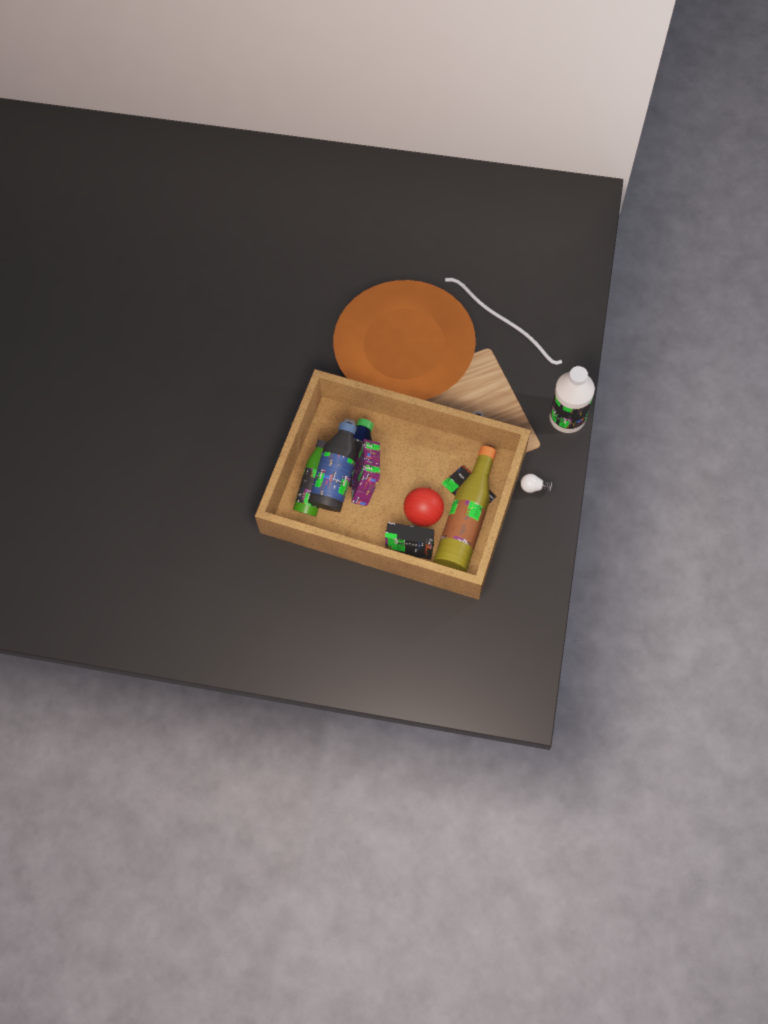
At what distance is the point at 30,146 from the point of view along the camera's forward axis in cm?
239.5

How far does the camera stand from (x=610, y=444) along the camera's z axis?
2.944 metres

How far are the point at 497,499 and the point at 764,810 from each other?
1.075 metres

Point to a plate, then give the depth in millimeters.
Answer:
(405, 339), 2189 millimeters

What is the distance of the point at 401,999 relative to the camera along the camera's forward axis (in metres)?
2.450

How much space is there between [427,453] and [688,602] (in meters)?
0.991

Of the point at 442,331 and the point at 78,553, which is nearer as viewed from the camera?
the point at 78,553

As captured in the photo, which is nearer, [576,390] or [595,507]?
[576,390]

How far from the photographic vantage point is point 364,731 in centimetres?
267.3

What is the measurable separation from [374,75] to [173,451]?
0.803 m

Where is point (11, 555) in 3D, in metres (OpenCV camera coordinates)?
(-0.653, 0.076, 2.042)

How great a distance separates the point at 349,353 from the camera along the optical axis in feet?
7.123

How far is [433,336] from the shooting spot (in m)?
2.190

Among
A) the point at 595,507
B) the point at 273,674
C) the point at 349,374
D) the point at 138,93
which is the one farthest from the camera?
the point at 595,507

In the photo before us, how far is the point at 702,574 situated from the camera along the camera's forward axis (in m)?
2.802

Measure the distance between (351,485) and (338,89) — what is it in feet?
2.584

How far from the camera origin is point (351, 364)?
7.089 feet

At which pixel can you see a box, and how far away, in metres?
(410,540), 1.951 metres

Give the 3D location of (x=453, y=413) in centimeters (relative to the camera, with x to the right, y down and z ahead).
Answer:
(12.2, -17.3, 204.6)
